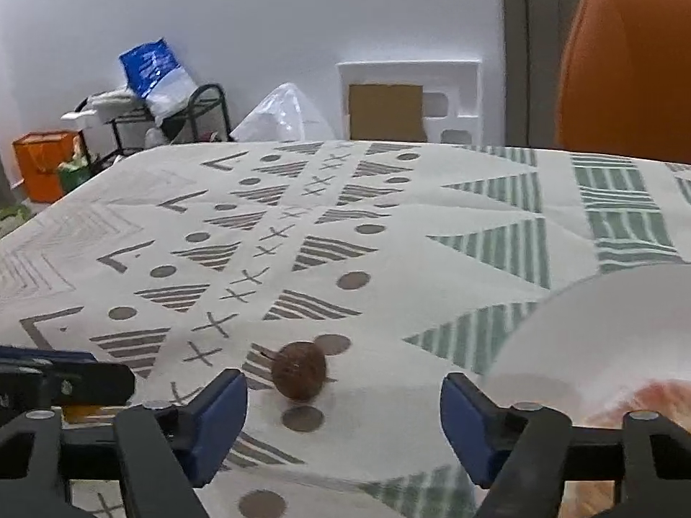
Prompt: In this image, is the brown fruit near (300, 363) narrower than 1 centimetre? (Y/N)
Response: N

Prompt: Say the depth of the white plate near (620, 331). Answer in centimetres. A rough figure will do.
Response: 21 centimetres

